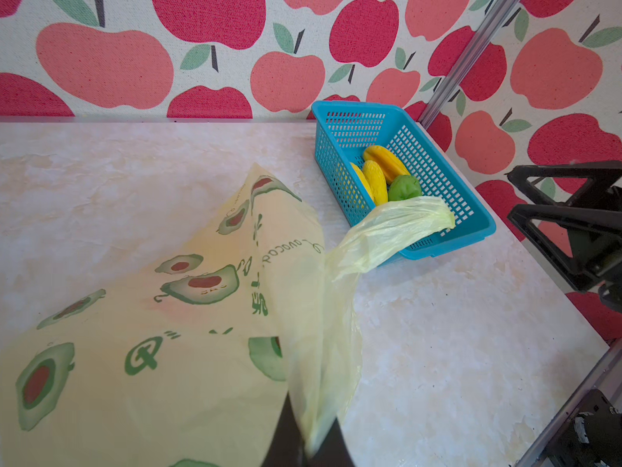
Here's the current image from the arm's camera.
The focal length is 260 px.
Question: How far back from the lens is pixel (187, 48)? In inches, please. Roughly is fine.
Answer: around 18 inches

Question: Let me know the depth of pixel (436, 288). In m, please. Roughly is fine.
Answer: around 0.50 meters

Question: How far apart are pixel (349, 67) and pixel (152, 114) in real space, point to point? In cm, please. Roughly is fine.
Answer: around 46 centimeters

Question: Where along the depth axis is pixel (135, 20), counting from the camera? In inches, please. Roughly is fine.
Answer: around 16 inches

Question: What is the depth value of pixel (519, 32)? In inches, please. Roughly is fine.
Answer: around 26 inches

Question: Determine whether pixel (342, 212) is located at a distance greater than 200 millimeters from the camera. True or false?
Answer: true

